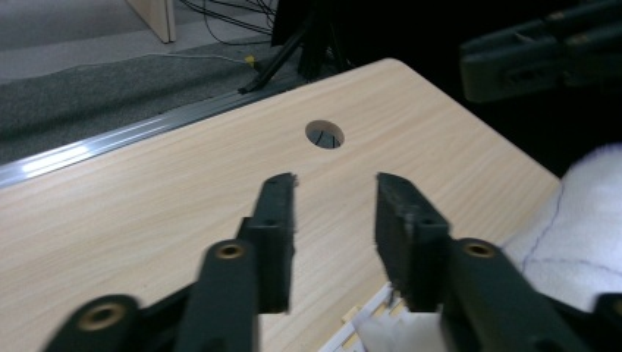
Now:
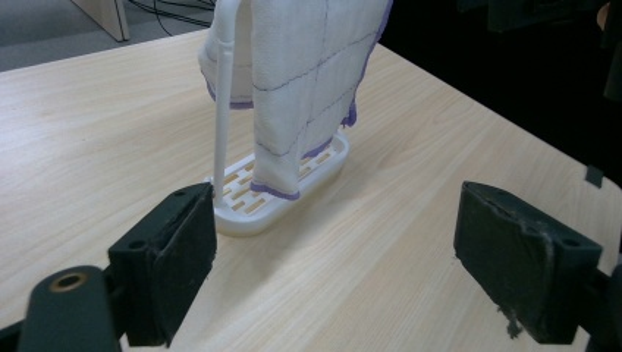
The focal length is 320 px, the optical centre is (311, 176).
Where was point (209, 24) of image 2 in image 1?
[256, 28]
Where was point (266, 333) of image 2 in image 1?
out of view
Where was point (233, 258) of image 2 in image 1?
out of view
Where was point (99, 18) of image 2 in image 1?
[147, 17]
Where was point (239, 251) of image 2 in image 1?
out of view
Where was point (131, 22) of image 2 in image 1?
[178, 22]
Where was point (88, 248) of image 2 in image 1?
out of view
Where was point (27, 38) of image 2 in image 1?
[77, 36]
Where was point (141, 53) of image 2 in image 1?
[209, 136]
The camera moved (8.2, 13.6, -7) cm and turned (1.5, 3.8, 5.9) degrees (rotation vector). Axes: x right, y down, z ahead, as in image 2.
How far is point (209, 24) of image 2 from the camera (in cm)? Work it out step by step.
Same point in image 1: (256, 28)
Lens distortion: small
Without the rotation = (256, 28) rotated by (-1.5, -3.8, -5.9) degrees = (220, 43)
Shift in y = 43 − 24 = 19 px
Pixels from centre = 43 − 176 = -133 px
Depth = (focal length × move down − pixels from centre × move ahead) / shift = (320 × 13.6 − (-133) × (-7)) / 19 = (4352 − 931) / 19 = 3421 / 19 = 180.1 cm
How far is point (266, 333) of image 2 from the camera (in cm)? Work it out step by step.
Same point in image 1: out of view, so can't triangulate
Depth ≈ 22.2 cm
